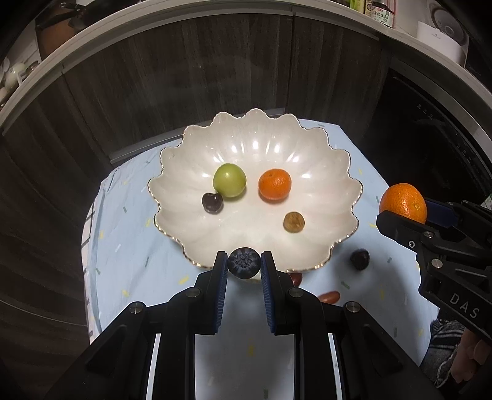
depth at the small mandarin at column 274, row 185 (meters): 0.25
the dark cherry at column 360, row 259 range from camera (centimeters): 21
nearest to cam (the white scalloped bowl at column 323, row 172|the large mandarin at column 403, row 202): large mandarin
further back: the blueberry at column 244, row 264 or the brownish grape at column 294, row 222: brownish grape
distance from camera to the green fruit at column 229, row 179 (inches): 10
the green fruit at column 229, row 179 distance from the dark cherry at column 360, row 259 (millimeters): 209
